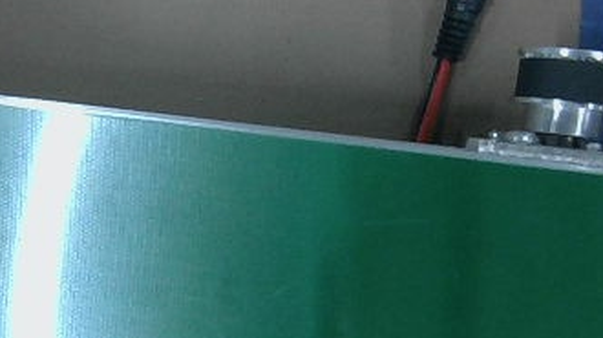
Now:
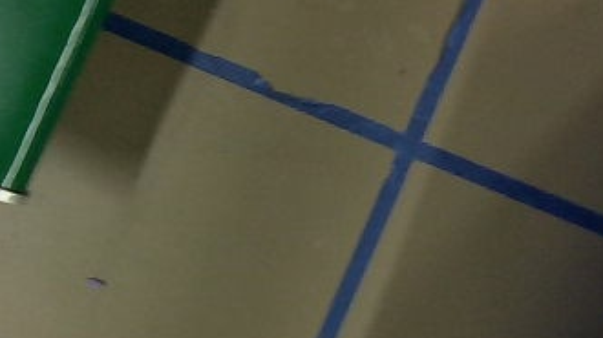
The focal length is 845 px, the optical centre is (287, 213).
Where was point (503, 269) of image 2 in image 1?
out of view
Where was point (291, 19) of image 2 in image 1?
out of view
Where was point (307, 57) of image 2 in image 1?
out of view
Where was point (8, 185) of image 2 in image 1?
out of view
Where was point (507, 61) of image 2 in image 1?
out of view
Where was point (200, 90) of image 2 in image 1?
out of view
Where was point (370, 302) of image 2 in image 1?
out of view
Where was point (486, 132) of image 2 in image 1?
out of view
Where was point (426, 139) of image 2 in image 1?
out of view
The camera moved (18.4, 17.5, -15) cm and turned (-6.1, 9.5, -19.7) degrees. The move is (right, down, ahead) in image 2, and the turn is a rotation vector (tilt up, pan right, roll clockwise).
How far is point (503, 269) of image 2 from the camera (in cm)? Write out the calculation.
Same point in image 1: out of view, so can't triangulate
Depth ≈ 44.7 cm
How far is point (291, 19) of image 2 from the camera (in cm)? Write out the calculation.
Same point in image 1: out of view, so can't triangulate
Depth ≈ 42.7 cm
